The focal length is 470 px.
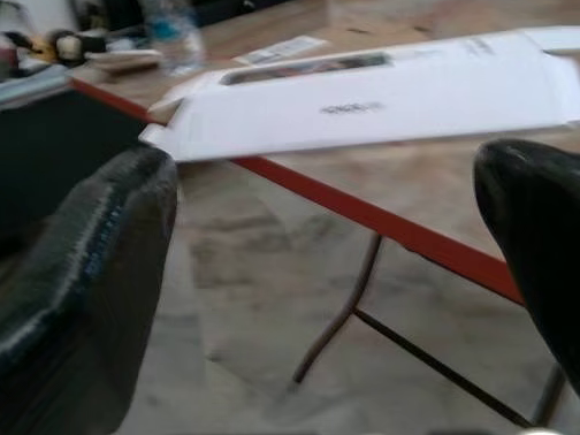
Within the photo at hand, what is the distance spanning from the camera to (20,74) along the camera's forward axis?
112.8cm

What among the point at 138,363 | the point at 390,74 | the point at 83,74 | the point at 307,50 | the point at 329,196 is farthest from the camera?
the point at 83,74

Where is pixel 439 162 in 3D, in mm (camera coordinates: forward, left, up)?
(271, -87, 32)

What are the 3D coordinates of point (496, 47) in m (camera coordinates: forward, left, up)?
(0.324, -0.147, 0.121)

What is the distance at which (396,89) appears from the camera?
313 mm

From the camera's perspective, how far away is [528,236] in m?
0.084

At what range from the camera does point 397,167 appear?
274 mm

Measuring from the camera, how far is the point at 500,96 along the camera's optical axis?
295mm

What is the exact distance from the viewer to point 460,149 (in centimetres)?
28.0

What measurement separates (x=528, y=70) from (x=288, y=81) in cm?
16.3

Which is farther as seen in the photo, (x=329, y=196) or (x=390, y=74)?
(x=390, y=74)

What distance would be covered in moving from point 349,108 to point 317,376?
30.91 inches

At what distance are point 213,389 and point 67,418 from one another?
100.7 centimetres

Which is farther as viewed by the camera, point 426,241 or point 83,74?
point 83,74

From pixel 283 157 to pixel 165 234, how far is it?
0.229 metres

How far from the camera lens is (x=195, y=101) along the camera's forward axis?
0.348 meters

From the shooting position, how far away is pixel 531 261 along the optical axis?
8.4 centimetres

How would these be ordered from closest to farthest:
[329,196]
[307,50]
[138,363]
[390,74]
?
[138,363], [329,196], [390,74], [307,50]

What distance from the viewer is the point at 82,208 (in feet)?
0.221

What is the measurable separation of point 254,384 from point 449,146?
2.726ft

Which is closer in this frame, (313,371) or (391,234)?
(391,234)

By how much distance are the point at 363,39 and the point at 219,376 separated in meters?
0.795

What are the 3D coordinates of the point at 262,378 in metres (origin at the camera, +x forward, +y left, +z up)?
(1.007, 0.059, -0.340)
